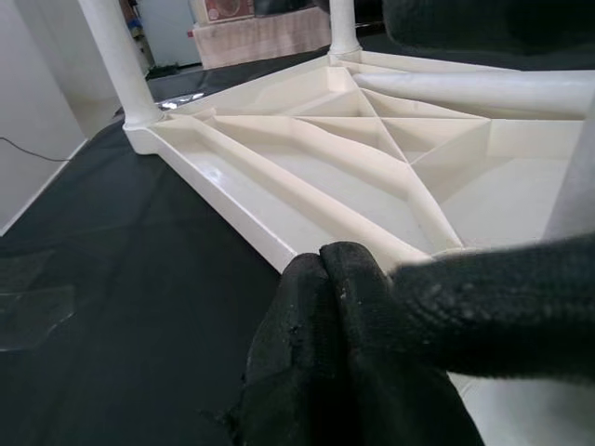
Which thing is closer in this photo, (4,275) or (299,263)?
(299,263)

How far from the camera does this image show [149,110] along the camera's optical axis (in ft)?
1.48

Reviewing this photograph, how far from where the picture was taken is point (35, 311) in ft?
0.93

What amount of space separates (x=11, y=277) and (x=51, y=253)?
35 mm

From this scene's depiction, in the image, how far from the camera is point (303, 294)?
0.07m

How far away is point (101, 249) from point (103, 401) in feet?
0.51

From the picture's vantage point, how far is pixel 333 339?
0.06 metres

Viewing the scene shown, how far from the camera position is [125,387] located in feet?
0.71

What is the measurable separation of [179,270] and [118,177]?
0.741 feet

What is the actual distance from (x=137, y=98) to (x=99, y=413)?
1.164 feet

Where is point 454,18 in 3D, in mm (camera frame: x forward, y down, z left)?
(71, -38, -29)

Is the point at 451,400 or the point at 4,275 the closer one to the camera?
the point at 451,400

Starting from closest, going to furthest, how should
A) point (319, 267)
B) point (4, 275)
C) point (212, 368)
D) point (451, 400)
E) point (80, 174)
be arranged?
point (451, 400)
point (319, 267)
point (212, 368)
point (4, 275)
point (80, 174)

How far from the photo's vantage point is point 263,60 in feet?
2.61

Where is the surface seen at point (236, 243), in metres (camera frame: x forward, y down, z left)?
(0.301, 0.018, 0.052)

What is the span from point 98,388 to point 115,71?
0.35m

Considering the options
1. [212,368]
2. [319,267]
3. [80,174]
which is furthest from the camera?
[80,174]

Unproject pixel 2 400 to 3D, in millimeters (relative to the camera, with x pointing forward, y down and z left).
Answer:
(224, 107, 178)

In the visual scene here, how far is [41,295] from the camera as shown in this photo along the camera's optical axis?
0.30 metres

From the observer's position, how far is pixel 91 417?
0.21m

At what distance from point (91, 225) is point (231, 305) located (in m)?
0.20

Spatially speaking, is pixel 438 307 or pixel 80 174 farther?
pixel 80 174

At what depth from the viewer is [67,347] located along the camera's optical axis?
249 millimetres
